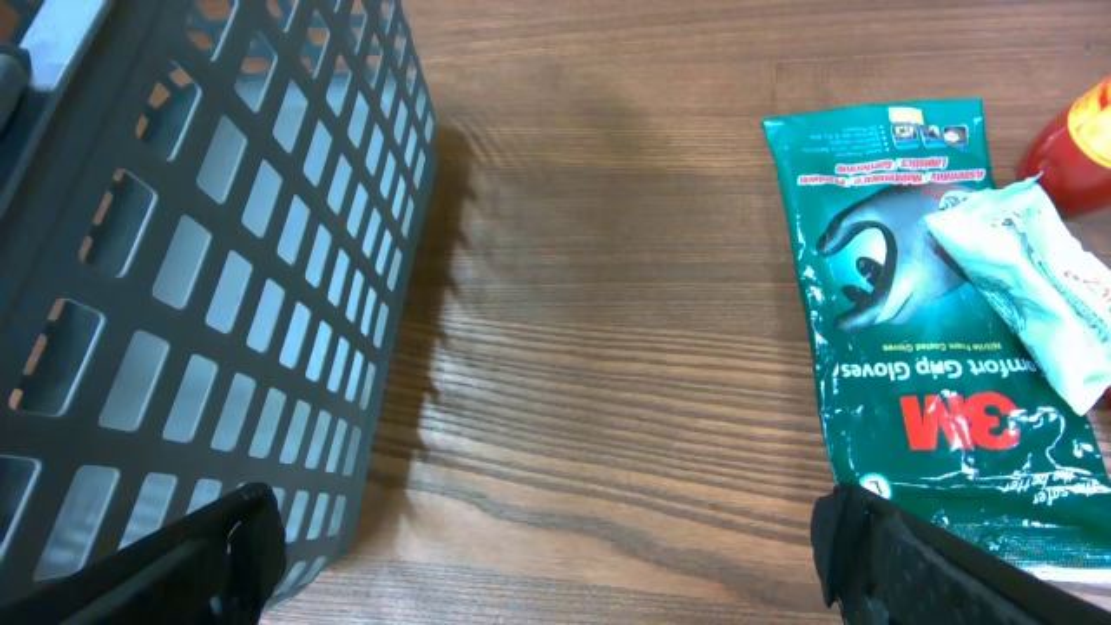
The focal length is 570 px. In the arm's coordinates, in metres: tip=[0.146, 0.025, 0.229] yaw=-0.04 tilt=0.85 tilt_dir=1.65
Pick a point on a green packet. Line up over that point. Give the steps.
Green packet: at (955, 433)
Spot straight below the gripper: (613, 533)
Offset right in the image ≈ 0.187 m
Offset up in the image ≈ 0.051 m
Image right, in the arm's axes = (cos(yaw), sin(yaw)) = (cos(-0.04), sin(-0.04)) = (0.999, -0.040)
Image up, in the arm's axes = (-sin(yaw), cos(yaw)) = (0.040, 0.999)
Move = offset right × image right + offset up × image up = 0.187 × (0.999, -0.040) + 0.051 × (0.040, 0.999) = (0.189, 0.043) m
Goal = tip + move = (0.146, 0.025) + (0.189, 0.043) = (0.335, 0.068) m
Length of the move = √(0.189² + 0.043²) = 0.194 m
Already lined up (within 0.02 m)? 0.194 ≥ 0.02, so no
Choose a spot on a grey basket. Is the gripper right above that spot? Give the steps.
Grey basket: at (217, 158)
Spot straight below the gripper: (613, 533)
Offset right in the image ≈ -0.112 m
Offset up in the image ≈ 0.107 m
Image right, in the arm's axes = (cos(yaw), sin(yaw)) = (cos(-0.04), sin(-0.04)) = (0.999, -0.040)
Image up, in the arm's axes = (-sin(yaw), cos(yaw)) = (0.040, 0.999)
Move = offset right × image right + offset up × image up = -0.112 × (0.999, -0.040) + 0.107 × (0.040, 0.999) = (-0.108, 0.111) m
Goal = tip + move = (0.146, 0.025) + (-0.108, 0.111) = (0.038, 0.136) m
Length of the move = √((-0.108)² + 0.111²) = 0.155 m
Lined up (within 0.02 m)? 0.155 ≥ 0.02, so no
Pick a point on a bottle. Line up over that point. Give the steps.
Bottle: at (1066, 157)
Spot straight below the gripper: (613, 533)
Offset right in the image ≈ 0.263 m
Offset up in the image ≈ 0.198 m
Image right, in the arm's axes = (cos(yaw), sin(yaw)) = (cos(-0.04), sin(-0.04)) = (0.999, -0.040)
Image up, in the arm's axes = (-sin(yaw), cos(yaw)) = (0.040, 0.999)
Move = offset right × image right + offset up × image up = 0.263 × (0.999, -0.040) + 0.198 × (0.040, 0.999) = (0.271, 0.187) m
Goal = tip + move = (0.146, 0.025) + (0.271, 0.187) = (0.417, 0.212) m
Length of the move = √(0.271² + 0.187²) = 0.329 m
Already lined up (within 0.02 m)? 0.329 ≥ 0.02, so no
